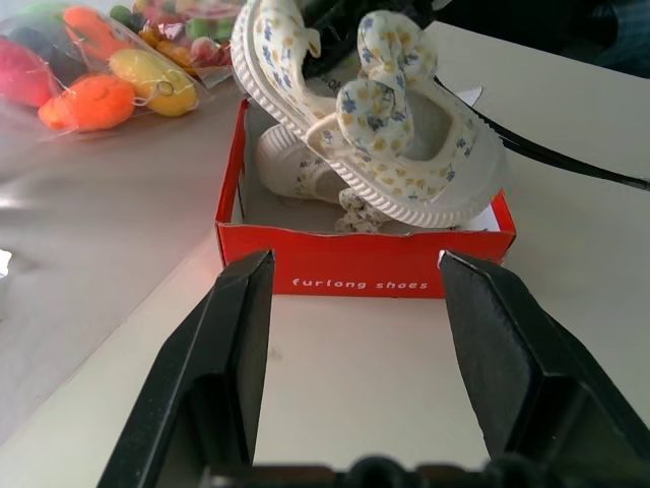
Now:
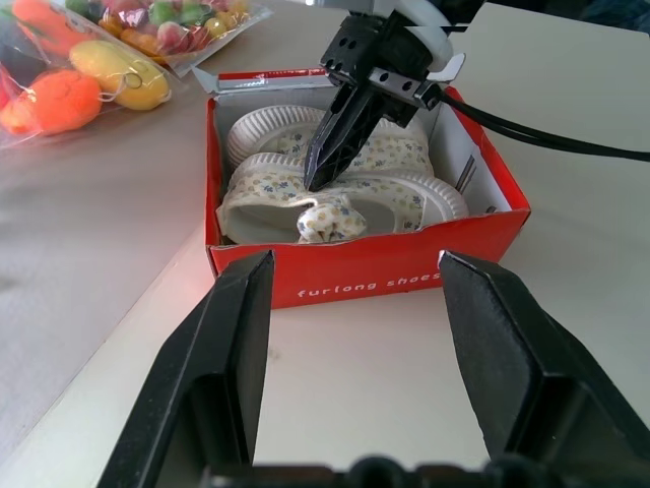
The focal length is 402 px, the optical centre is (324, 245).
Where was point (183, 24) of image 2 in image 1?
[216, 40]
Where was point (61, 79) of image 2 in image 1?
[99, 82]
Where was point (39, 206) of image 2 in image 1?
[67, 197]
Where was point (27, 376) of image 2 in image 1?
[42, 352]
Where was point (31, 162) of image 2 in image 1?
[64, 155]
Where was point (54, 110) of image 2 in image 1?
[90, 109]
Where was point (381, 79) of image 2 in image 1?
moved
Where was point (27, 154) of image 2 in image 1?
[61, 148]
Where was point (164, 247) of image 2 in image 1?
[180, 244]
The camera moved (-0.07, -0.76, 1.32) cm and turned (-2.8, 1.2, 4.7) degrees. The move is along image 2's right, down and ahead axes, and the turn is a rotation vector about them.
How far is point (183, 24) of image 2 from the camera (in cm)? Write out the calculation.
In image 1: (216, 40)
Lens distortion: small
With the camera's turn undone = (216, 40) rotated by (2.8, -1.2, -4.7) degrees = (186, 24)
Parallax in x = 186 − 183 = 3 px, too small to triangulate
Depth by eye ≈ 40.3 cm
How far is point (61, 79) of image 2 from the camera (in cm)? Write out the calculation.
In image 1: (99, 82)
Lens distortion: small
With the camera's turn undone = (99, 82) rotated by (2.8, -1.2, -4.7) degrees = (69, 77)
Parallax in x = 69 − 61 = 8 px, too small to triangulate
Depth by eye ≈ 32.2 cm
